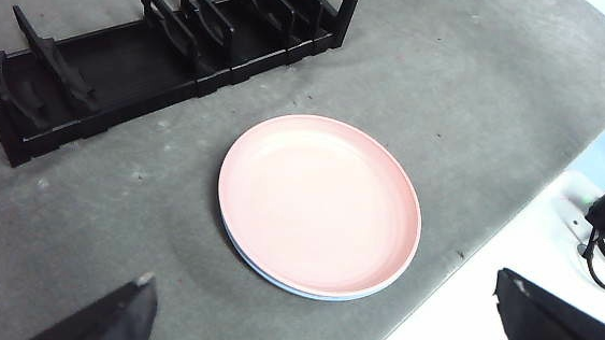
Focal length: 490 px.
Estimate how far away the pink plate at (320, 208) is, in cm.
46.7
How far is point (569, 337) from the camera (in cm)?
9.0
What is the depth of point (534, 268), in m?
0.531
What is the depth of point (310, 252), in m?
0.454
